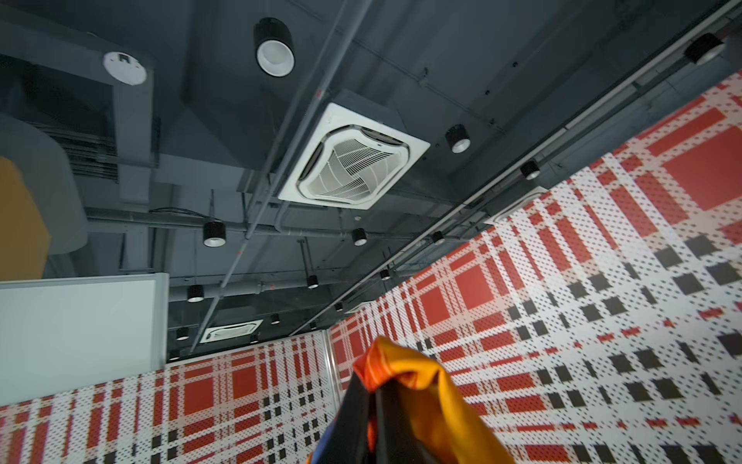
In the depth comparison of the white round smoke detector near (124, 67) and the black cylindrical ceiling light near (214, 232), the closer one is the white round smoke detector.
